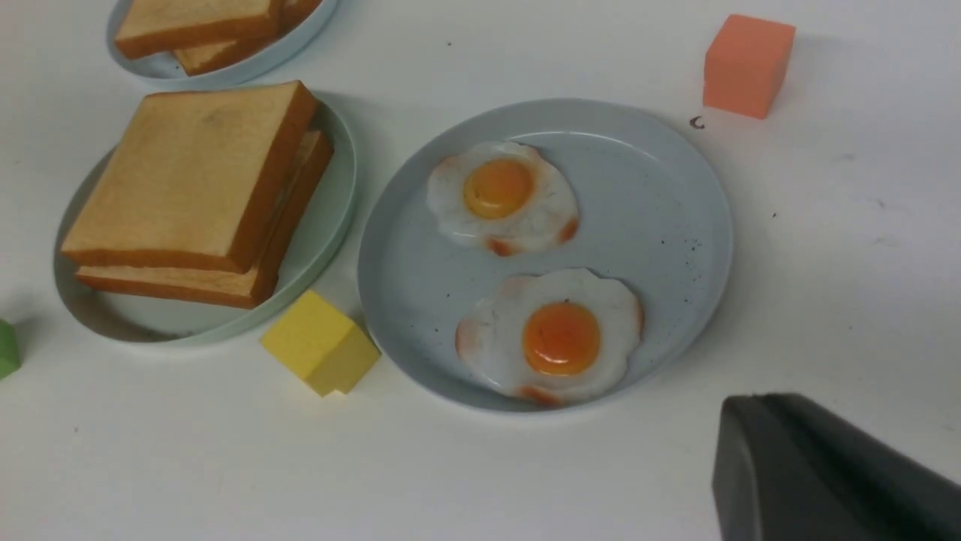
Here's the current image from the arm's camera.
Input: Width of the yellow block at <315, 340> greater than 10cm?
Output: No.
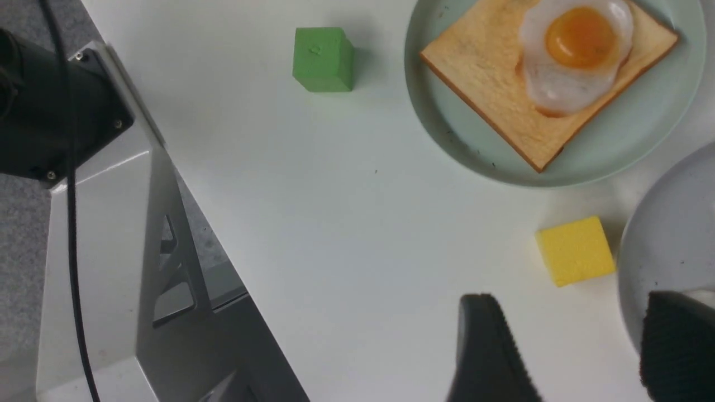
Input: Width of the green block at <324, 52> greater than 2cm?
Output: Yes.
